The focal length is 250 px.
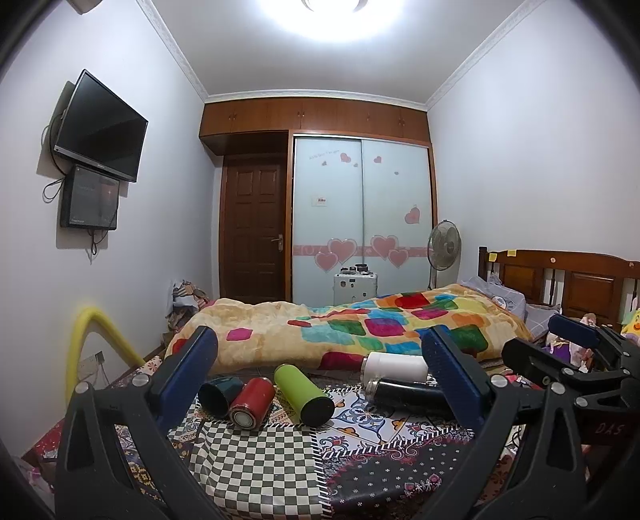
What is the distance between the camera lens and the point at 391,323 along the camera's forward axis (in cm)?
101.1

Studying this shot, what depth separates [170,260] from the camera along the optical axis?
183.0 centimetres

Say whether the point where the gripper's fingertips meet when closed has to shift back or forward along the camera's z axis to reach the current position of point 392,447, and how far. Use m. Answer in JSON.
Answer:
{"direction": "forward", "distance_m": 0.155}

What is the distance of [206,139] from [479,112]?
271.4 centimetres

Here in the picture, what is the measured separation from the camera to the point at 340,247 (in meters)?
2.379

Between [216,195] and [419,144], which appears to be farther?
[216,195]

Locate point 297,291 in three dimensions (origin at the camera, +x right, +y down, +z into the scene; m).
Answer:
(-0.222, 0.332, 2.379)

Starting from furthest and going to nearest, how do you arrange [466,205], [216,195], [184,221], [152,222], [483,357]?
[216,195], [184,221], [466,205], [152,222], [483,357]

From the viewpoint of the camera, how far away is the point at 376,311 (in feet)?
3.635

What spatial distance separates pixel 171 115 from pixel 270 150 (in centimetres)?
139.0

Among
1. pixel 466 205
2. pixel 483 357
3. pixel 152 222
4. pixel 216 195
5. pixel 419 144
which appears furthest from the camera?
pixel 216 195

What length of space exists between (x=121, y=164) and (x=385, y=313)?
1647mm

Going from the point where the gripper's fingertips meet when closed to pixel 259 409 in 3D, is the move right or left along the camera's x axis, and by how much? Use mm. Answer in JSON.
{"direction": "left", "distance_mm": 102}

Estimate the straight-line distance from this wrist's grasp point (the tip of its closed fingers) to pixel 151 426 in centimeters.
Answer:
9.9

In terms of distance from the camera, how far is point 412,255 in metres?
2.395

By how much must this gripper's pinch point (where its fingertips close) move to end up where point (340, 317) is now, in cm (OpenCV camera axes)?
(8.5, 21.8, 89.0)

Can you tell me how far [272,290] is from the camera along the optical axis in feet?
9.696

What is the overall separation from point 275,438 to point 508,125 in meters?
2.008

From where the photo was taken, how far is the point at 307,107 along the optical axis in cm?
225.1

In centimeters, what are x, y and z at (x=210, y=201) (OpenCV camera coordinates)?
(-136.2, -69.5, 279.1)

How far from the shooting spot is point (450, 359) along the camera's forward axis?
3.21 inches

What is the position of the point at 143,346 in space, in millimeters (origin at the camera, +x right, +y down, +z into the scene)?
(-1245, 623, 1319)

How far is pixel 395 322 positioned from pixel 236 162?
277.8cm

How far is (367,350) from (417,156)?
7.559 ft

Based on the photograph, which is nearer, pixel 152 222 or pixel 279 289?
pixel 152 222

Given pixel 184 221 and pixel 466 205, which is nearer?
pixel 466 205

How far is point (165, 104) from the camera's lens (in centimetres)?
139.7
